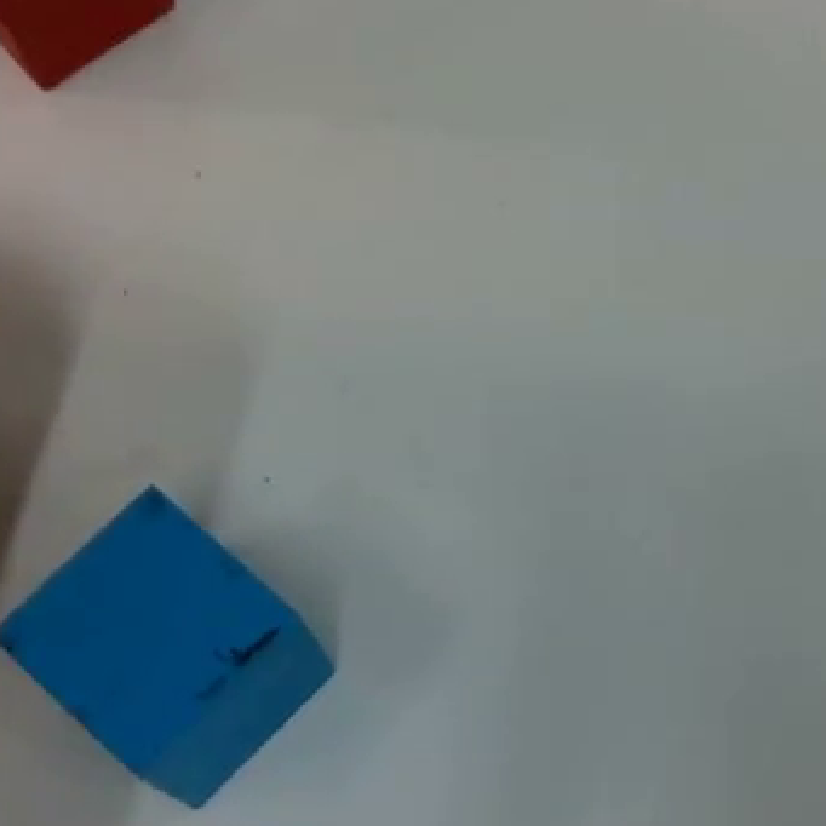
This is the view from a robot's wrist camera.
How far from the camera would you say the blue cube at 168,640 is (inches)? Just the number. 12.9
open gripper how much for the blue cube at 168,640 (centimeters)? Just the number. 6.4
